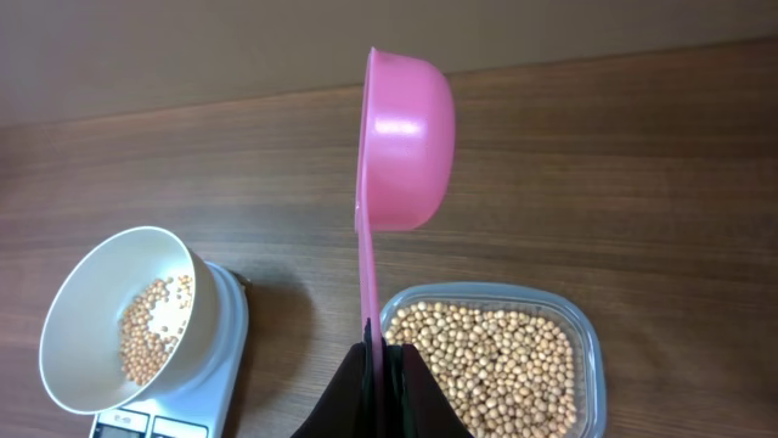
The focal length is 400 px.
1. distance camera the white bowl
412 millimetres
2. What's the minimum gripper opening that fits around the white bowl?
167 millimetres
